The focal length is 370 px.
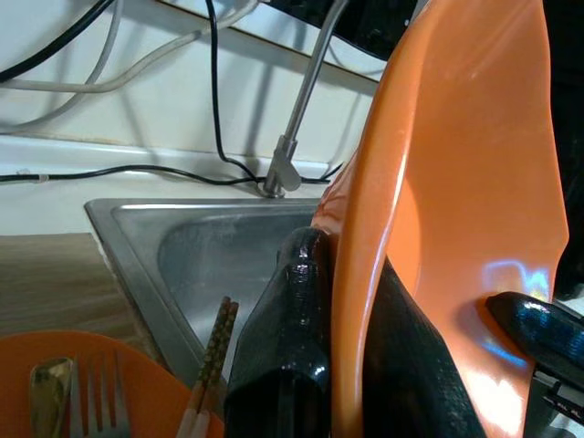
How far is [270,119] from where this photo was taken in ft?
1.838

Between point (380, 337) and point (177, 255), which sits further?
point (177, 255)

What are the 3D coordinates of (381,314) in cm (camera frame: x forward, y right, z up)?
(6.1, 1.5, -1.6)

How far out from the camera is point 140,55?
0.406 m

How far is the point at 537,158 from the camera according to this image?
0.183 m

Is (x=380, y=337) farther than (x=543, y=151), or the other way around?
(x=543, y=151)

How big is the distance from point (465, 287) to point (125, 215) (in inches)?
12.75

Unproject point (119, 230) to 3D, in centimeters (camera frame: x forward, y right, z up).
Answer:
(35.5, -16.7, -1.1)

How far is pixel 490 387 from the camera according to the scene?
0.186 m

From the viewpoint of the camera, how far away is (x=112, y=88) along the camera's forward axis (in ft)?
1.116

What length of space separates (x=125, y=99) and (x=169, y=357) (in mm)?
313

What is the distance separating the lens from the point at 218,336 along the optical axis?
23.9cm

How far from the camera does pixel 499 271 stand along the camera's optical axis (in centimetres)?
20.3

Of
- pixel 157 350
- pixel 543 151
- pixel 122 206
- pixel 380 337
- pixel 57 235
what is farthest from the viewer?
pixel 122 206

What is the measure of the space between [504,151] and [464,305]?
0.082 m

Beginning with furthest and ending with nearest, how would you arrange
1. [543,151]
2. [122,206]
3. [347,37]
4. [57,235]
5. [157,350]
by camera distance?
[347,37], [122,206], [57,235], [157,350], [543,151]

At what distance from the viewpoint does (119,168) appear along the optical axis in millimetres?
443

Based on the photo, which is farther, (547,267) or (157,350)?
(157,350)

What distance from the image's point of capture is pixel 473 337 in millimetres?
193

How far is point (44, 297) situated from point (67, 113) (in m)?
0.229

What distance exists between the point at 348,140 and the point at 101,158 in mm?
426

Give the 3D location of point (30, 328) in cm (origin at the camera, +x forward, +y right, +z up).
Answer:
(22.9, -16.4, -6.8)

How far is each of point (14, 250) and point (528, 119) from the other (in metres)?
0.353
